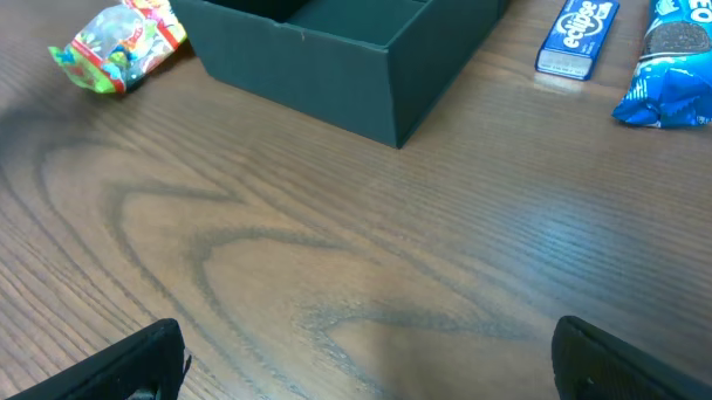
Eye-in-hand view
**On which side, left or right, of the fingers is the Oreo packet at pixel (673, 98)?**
right

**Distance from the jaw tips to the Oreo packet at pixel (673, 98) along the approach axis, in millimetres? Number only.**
158

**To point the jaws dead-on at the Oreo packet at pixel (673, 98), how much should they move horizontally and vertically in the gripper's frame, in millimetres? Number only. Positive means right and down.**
[183, -38]

